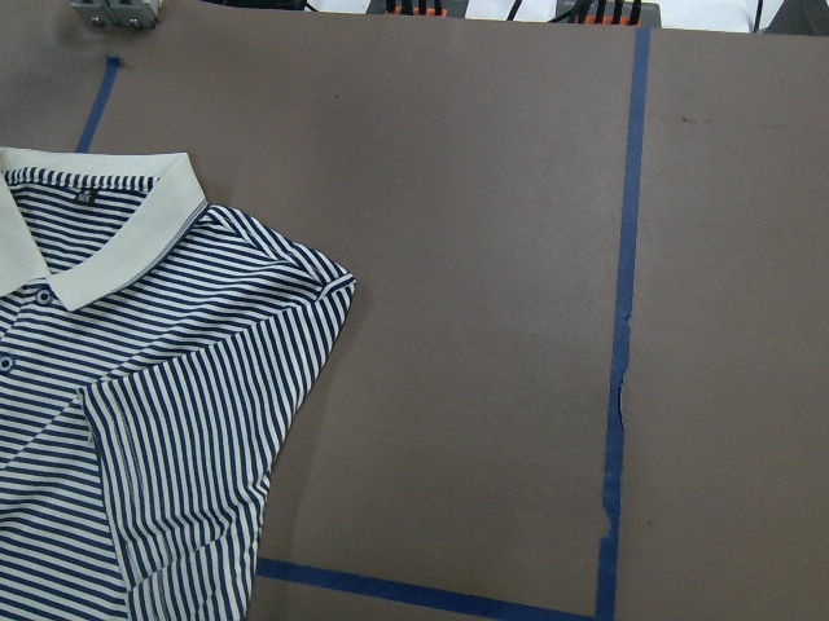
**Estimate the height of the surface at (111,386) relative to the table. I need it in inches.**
0.7

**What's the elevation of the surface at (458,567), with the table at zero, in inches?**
0.0

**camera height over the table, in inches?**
14.3

